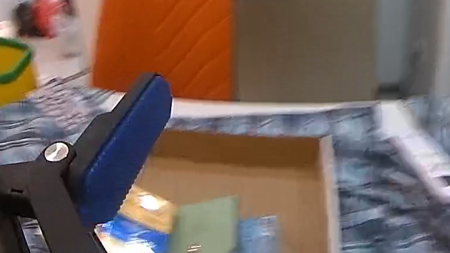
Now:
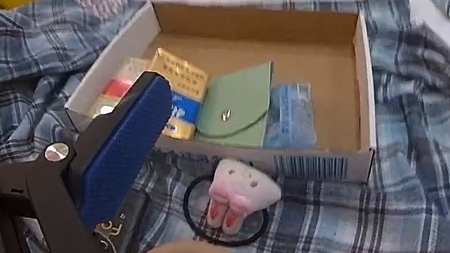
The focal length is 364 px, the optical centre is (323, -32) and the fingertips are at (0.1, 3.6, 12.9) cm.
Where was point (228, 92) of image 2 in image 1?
[195, 225]
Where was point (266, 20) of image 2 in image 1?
[231, 145]
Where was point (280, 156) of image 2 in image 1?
out of view
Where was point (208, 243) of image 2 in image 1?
out of view
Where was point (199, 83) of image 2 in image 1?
[166, 216]
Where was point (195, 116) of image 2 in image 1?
[164, 248]
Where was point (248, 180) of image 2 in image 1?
out of view
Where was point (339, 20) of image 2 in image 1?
[304, 144]
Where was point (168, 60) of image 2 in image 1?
[135, 194]
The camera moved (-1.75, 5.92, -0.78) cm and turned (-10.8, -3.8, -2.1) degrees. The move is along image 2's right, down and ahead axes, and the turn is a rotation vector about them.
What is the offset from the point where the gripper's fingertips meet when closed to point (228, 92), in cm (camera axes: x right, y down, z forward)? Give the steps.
Match in image 1: (195, 225)
Lens distortion: too large to triangulate
Depth by eye ≈ 28.5 cm
Right of the camera ≈ -7.9 cm
Down from the camera ≈ 10.4 cm
Offset = (right, down, depth) - fingertips = (-7.9, 10.4, 28.5) - (0.1, 3.6, 12.9) = (-8.0, 6.8, 15.6) cm
Would closing now pinch that exact spot? no
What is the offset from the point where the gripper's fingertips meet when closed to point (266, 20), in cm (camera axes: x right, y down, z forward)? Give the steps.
Match in image 1: (231, 145)
Lens distortion: too large to triangulate
Depth by eye ≈ 38.1 cm
Right of the camera = (x - centre x) × depth / focal length = (266 - 323) × 38.1 / 364 = -6.0 cm
Down from the camera = (y - centre y) × depth / focal length = (20 - (-32)) × 38.1 / 364 = 5.4 cm
Offset = (right, down, depth) - fingertips = (-6.0, 5.4, 38.1) - (0.1, 3.6, 12.9) = (-6.1, 1.8, 25.2) cm
Would closing now pinch that exact spot? no
